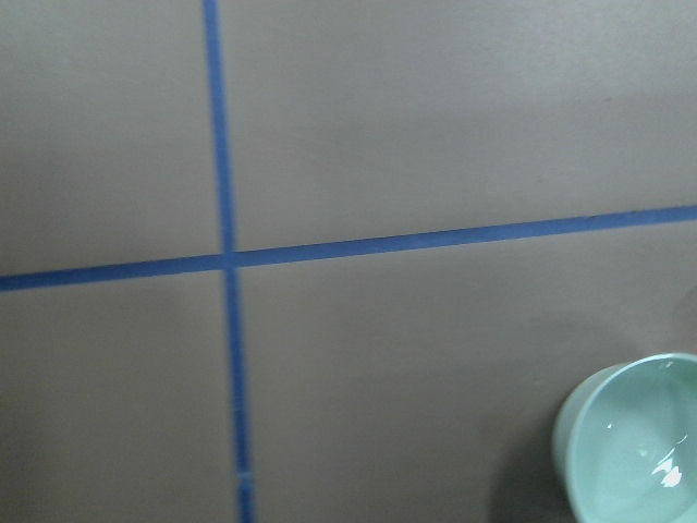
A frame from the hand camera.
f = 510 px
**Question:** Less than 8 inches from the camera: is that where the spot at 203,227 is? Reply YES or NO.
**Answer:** NO

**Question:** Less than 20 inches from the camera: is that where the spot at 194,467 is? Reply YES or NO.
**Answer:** YES

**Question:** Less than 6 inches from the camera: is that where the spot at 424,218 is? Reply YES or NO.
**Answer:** NO

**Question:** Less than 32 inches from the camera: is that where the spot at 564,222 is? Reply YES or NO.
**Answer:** YES

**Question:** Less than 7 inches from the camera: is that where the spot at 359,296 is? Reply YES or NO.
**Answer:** NO

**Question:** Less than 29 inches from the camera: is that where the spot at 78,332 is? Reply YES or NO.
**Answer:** YES

